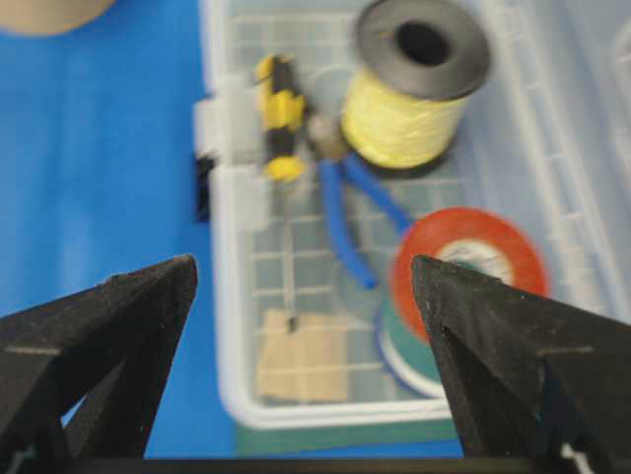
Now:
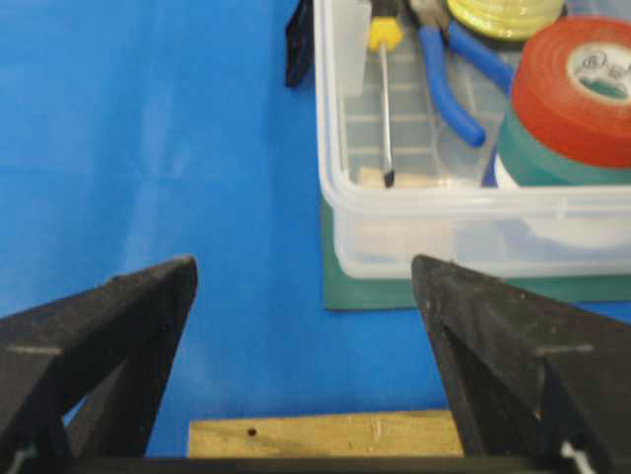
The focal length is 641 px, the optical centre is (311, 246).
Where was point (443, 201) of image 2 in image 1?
[328, 419]
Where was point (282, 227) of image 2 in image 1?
[196, 377]
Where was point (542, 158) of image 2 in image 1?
[418, 340]
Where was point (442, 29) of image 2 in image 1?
[339, 161]
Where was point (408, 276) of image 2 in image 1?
[307, 427]
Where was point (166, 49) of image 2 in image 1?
[78, 178]
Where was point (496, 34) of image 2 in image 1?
[391, 163]
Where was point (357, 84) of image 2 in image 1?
[261, 219]
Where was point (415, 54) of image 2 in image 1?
[315, 181]
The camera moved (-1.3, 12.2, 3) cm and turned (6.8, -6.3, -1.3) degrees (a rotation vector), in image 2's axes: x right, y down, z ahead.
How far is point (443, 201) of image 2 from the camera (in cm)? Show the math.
In image 1: (328, 419)
Lens distortion: small
With the camera's turn undone = (328, 419) rotated by (-6.8, 6.3, 1.3) degrees = (396, 507)
Shift in y = 507 - 201 = 306 px
Pixels from centre = 507 - 246 = 261 px
Depth = (focal length · move down - pixels from centre · move ahead) / shift = (641 · 12.2 - 261 · 3) / 306 = (7820.2 - 783) / 306 = 7037.2 / 306 = 23.0 cm
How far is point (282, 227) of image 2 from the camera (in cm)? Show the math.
In image 1: (196, 377)
Lens distortion: small
With the camera's turn undone = (196, 377) rotated by (-6.8, 6.3, 1.3) degrees = (261, 454)
Shift in y = 454 - 227 = 227 px
Pixels from centre = 454 - 246 = 208 px
Depth = (focal length · move down - pixels from centre · move ahead) / shift = (641 · 12.2 - 208 · 3) / 227 = (7820.2 - 624) / 227 = 7196.2 / 227 = 31.7 cm
